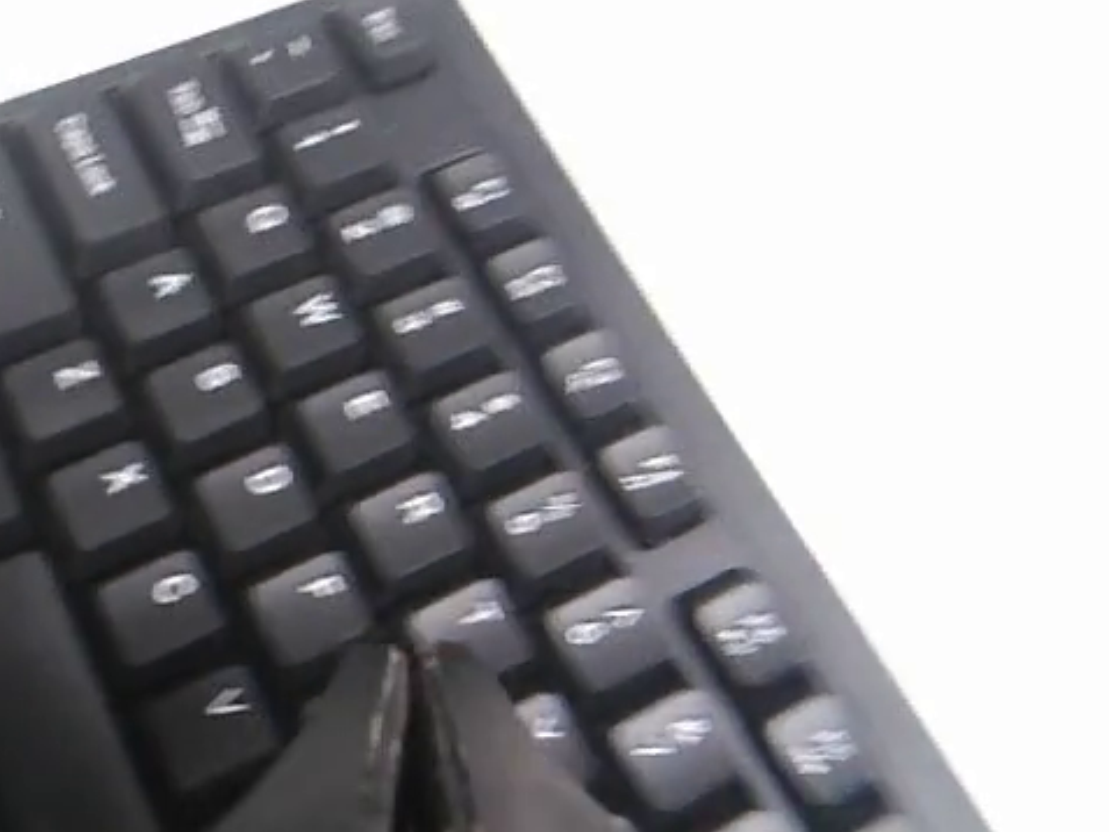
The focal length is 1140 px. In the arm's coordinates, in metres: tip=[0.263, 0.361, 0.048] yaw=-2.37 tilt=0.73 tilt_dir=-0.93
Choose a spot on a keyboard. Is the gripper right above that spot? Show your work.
Keyboard: at (191, 368)
Going straight down, the gripper lands at: (362, 813)
Error right in the picture ≈ -0.028 m
Error up in the picture ≈ 0.065 m
Picture right, in the arm's axes = (cos(yaw), sin(yaw)) = (cos(-2.37), sin(-2.37)) = (-0.717, -0.697)
Picture up, in the arm's axes = (-sin(yaw), cos(yaw)) = (0.697, -0.717)
Move = error right × picture right + error up × picture up = -0.028 × (-0.717, -0.697) + 0.065 × (0.697, -0.717) = (0.065, -0.027) m
New position = tip + move = (0.263, 0.361) + (0.065, -0.027) = (0.328, 0.334) m
Length of the move = √(0.065² + (-0.027)²) = 0.070 m
Lined up (within 0.02 m)? 0.070 ≥ 0.02, so no
